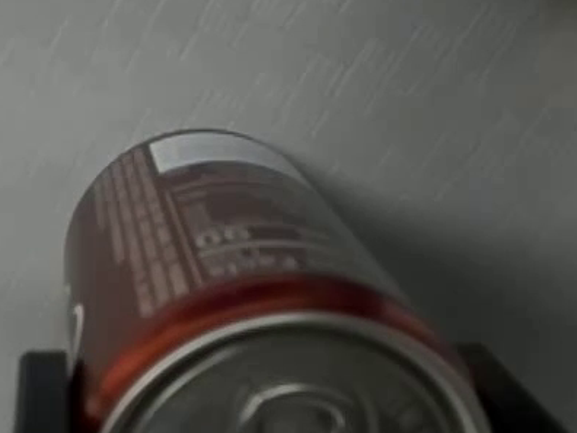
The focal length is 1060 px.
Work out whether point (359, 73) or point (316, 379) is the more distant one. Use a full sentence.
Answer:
Of point (359, 73) and point (316, 379), the one with the larger depth is point (359, 73).
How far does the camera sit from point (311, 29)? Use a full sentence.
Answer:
In this image, the depth of point (311, 29) is roughly 22.6 cm.
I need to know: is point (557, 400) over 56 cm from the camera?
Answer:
No.
